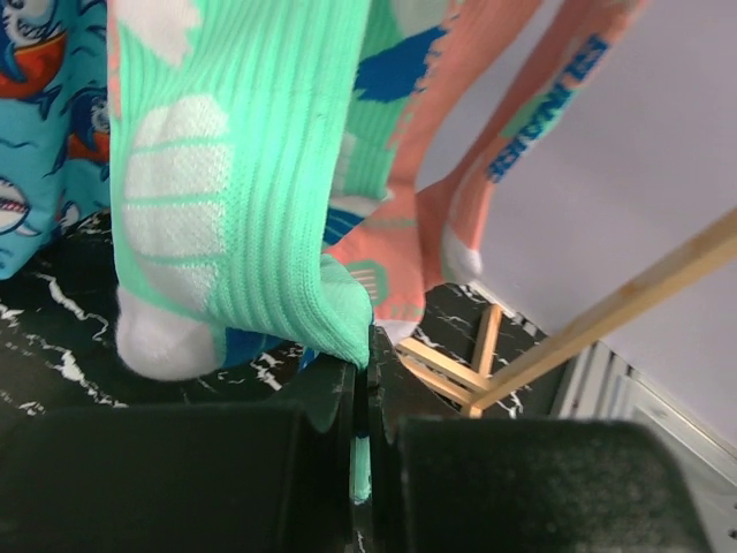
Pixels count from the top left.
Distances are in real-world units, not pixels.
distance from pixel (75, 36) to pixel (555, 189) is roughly 48.6 cm
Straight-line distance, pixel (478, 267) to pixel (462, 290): 25.8 cm.
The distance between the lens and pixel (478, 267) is 33.0 cm.
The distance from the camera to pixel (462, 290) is 58.3 cm.
